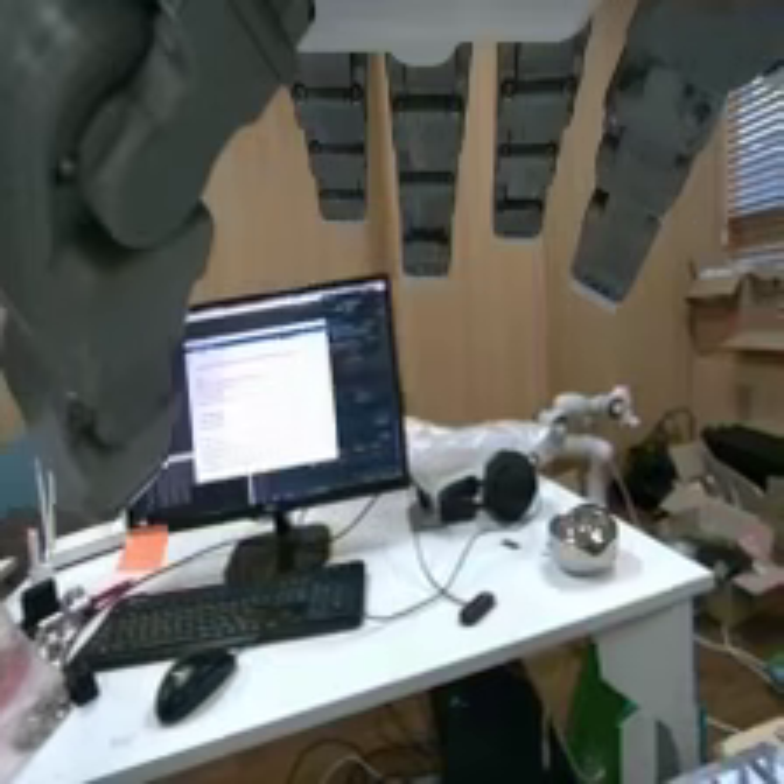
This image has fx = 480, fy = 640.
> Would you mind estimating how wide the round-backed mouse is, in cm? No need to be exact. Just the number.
6
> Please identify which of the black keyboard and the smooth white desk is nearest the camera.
smooth white desk
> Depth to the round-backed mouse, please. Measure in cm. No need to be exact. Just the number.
62
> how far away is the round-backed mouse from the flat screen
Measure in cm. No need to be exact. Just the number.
42
